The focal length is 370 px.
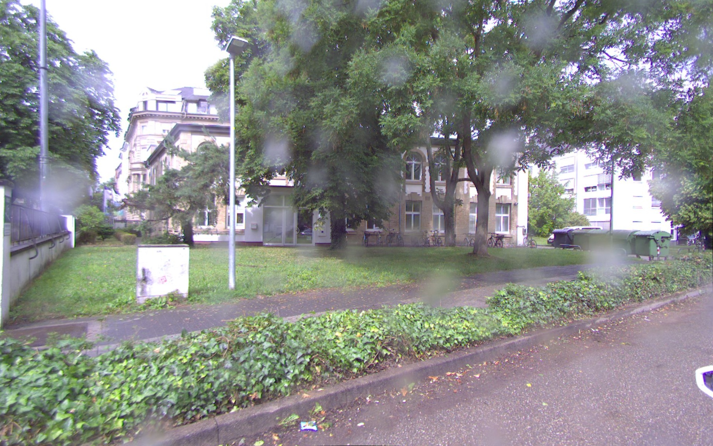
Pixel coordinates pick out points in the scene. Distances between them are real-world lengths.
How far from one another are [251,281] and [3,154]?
2100cm

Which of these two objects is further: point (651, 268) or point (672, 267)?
point (672, 267)

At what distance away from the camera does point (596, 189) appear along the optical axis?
49.4 m

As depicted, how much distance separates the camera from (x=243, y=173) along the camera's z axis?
18.2 meters

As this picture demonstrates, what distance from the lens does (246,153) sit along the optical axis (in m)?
17.7

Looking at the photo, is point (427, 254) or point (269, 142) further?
point (427, 254)

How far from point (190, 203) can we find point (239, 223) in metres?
7.55

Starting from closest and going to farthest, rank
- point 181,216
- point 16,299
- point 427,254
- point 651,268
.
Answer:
point 16,299
point 651,268
point 427,254
point 181,216

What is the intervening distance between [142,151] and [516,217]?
159ft

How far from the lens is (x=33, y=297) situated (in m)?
6.29

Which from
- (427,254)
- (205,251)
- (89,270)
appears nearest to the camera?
(89,270)

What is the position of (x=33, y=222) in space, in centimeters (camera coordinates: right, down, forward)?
(-821, -8, 922)

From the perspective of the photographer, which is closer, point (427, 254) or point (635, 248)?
point (427, 254)

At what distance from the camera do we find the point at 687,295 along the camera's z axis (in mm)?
8320

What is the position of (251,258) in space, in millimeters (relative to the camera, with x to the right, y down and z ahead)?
(-4131, 1193, 14024)

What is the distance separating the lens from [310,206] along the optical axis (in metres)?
12.8

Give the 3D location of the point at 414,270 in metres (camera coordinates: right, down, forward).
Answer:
(1.60, 1.23, 10.53)

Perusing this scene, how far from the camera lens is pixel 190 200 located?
18.5 metres

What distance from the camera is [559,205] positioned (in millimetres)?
44533

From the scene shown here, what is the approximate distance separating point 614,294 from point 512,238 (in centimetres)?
2300

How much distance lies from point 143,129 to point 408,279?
53515 mm

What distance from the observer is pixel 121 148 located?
7382 centimetres

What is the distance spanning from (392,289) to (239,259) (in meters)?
7.47
